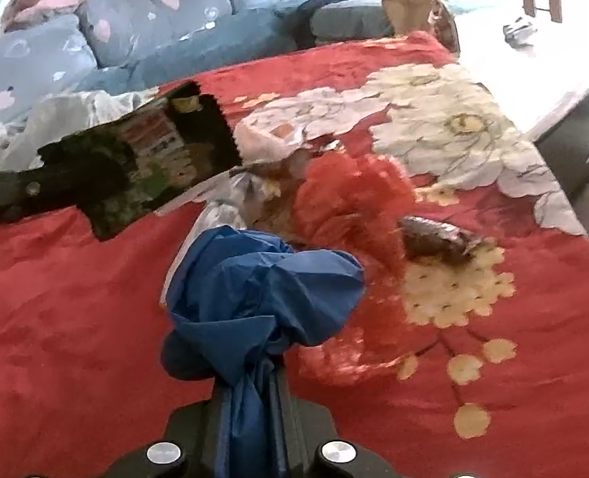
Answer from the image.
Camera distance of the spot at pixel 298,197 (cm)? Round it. Its depth is about 24 centimetres.
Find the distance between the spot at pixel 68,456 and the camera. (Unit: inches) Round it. Estimated at 7 inches.
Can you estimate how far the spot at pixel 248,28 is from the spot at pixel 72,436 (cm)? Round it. Somewhere around 223 centimetres.
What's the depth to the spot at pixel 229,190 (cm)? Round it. About 27 centimetres.
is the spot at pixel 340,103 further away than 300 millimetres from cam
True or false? True.
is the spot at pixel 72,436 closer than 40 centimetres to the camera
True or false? True.
